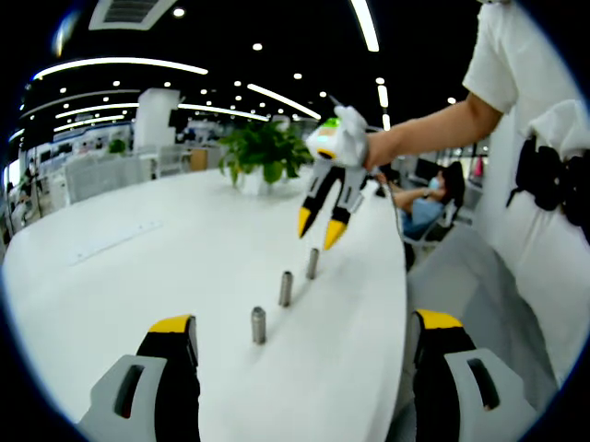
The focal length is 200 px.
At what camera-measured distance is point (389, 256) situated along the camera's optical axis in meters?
0.440

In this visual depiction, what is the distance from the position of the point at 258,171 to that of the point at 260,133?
0.144 m

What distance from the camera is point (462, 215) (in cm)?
171.7

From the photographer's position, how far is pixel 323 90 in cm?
427.2

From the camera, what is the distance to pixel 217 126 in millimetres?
5178

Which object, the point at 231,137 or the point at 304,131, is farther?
the point at 304,131

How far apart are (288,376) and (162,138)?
5828mm

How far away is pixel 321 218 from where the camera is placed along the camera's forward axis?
0.610m

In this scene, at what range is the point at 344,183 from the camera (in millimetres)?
279

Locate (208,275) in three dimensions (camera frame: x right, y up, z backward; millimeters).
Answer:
(-156, -85, -293)

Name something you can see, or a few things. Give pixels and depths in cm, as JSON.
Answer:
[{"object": "potted plant", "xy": [263, 152], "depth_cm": 64.8}]

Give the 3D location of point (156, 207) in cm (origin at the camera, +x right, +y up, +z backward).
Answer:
(-47.6, 5.7, -50.9)

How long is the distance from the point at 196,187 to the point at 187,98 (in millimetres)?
5843

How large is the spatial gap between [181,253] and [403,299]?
1.392ft

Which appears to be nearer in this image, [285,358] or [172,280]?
[285,358]

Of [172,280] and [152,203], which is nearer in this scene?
[172,280]

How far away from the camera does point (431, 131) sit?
0.245 m

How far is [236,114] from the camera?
5.429m
